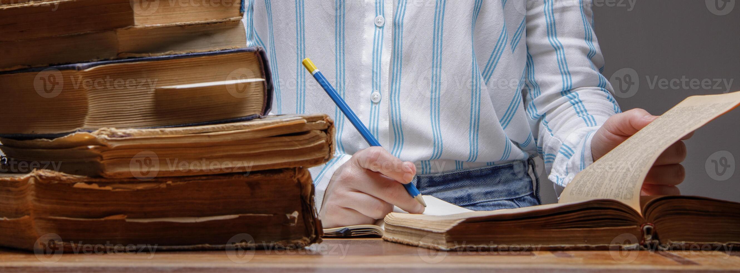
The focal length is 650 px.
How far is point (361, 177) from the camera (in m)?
0.51
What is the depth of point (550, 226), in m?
0.36
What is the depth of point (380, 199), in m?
0.51
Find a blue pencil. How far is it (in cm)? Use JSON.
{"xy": [354, 120], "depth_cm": 51.8}
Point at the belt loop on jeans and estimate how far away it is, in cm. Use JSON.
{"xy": [536, 177], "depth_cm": 74.3}
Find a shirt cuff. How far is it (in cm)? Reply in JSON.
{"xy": [573, 156], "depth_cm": 58.4}
